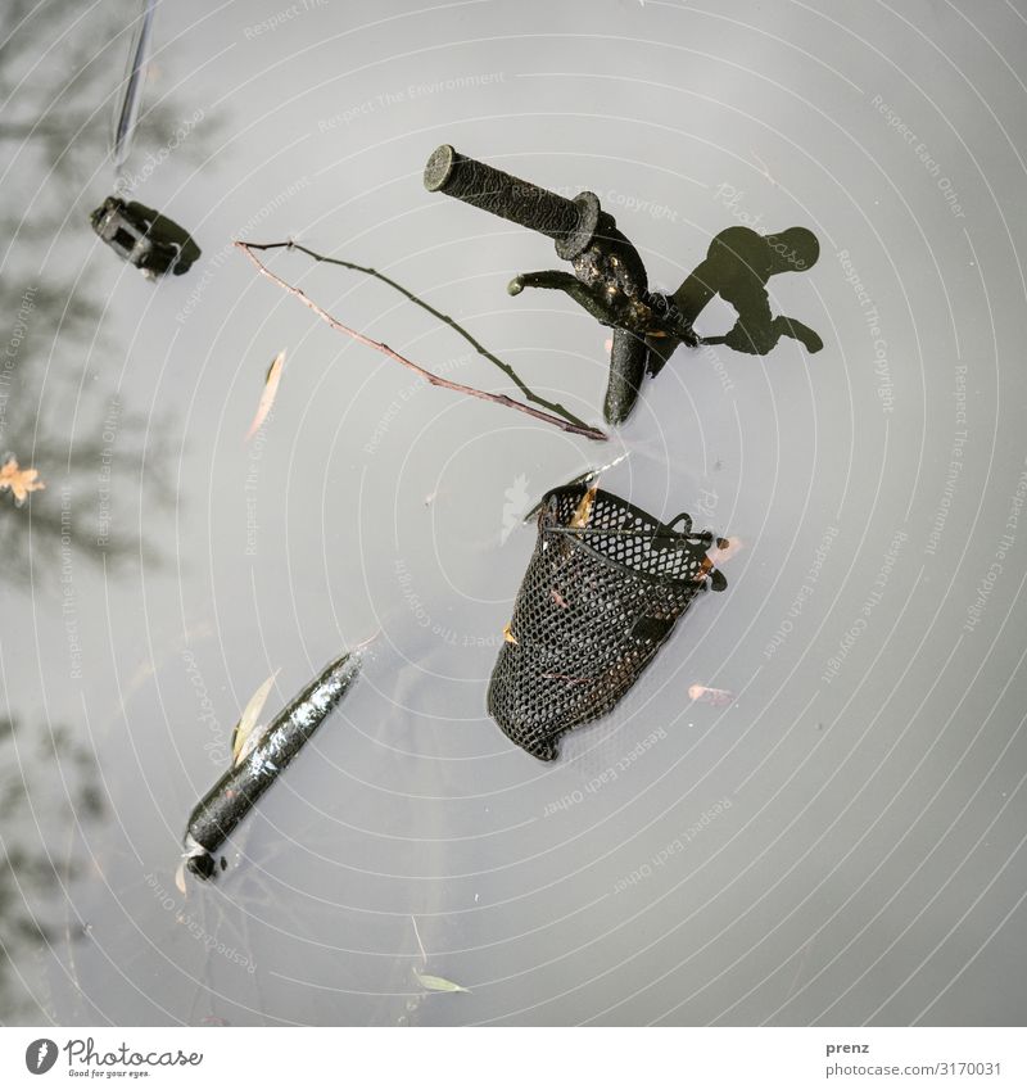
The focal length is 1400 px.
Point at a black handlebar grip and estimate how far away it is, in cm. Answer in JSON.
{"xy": [515, 199], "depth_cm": 88.9}
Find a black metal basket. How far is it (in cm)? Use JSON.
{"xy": [591, 613], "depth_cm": 99.6}
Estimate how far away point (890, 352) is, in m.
1.04
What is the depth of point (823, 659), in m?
1.04
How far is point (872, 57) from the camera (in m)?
1.05
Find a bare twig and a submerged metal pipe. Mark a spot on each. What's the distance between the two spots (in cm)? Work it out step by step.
Bare twig: at (417, 366), depth ≈ 107.2 cm
Submerged metal pipe: at (265, 764), depth ≈ 107.0 cm
Difference in the image plane ≈ 32.6 cm
Depth difference = 107.2 - 107.0 = 0.2 cm
Straight-line distance = √(difference in the image plane² + depth difference²) = √(32.6² + 0.2²) = 32.6 cm
